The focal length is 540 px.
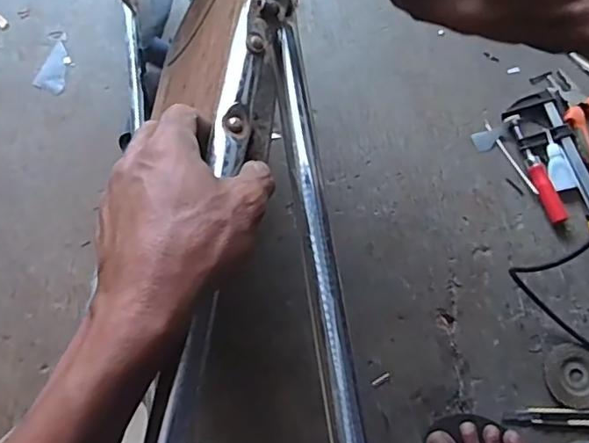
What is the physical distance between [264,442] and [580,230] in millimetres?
465

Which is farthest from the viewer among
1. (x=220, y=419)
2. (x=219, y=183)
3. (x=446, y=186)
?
(x=446, y=186)

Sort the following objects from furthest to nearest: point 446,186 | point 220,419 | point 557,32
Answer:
point 446,186, point 220,419, point 557,32

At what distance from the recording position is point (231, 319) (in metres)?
0.65

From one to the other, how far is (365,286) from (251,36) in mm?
409

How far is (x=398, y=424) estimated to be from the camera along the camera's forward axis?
647 millimetres

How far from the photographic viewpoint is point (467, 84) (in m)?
0.74

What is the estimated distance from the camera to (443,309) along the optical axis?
67.3cm

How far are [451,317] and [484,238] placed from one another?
109mm

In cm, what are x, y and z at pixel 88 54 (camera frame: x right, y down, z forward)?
(-29.8, -24.2, 78.8)

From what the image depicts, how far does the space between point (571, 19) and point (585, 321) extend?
1.492 ft

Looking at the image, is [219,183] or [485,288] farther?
[485,288]

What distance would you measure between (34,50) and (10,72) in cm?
4.7

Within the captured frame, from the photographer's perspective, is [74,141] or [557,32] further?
[74,141]

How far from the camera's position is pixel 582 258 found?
67.1cm

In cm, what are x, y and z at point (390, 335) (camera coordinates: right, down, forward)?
(11.8, 13.8, 66.9)

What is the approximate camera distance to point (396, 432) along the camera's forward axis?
646mm

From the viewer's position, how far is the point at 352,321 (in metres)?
0.67

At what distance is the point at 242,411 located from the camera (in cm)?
63.6

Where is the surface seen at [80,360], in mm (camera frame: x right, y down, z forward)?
(-92, 60, 246)

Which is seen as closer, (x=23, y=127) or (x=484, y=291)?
(x=484, y=291)

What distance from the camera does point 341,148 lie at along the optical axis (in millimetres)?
729

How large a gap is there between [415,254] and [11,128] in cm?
58.0
